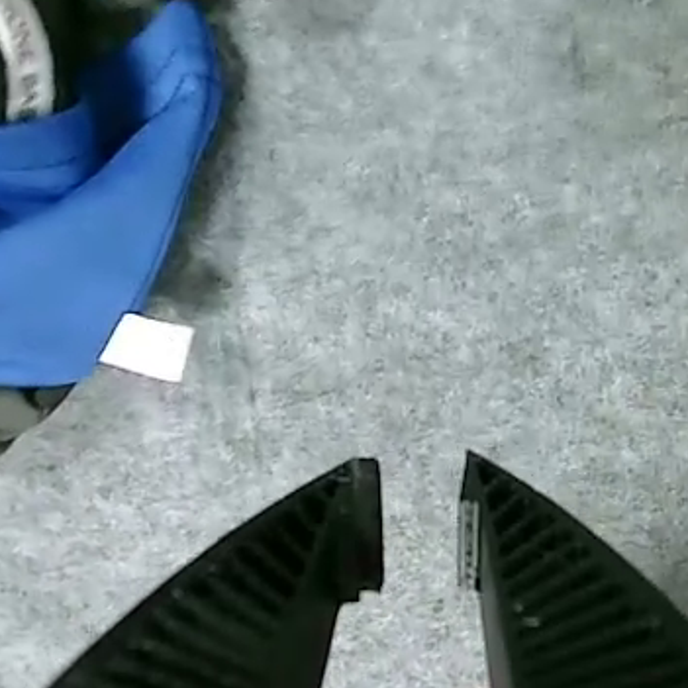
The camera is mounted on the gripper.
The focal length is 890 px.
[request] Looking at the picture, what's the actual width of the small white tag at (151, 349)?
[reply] about 1.8 centimetres
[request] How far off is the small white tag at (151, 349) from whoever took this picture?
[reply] about 20.7 centimetres
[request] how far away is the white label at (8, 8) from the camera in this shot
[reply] about 17.0 centimetres
